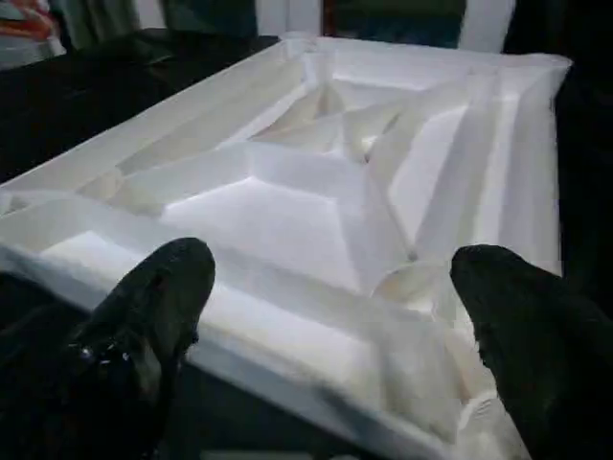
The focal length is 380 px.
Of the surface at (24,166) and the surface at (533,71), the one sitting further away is the surface at (533,71).
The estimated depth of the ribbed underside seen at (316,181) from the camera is 11.7 in.
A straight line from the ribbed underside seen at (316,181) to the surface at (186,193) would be 4.0 in long.
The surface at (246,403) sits 6.8 in from the camera.
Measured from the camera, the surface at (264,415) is 6.7 in away.
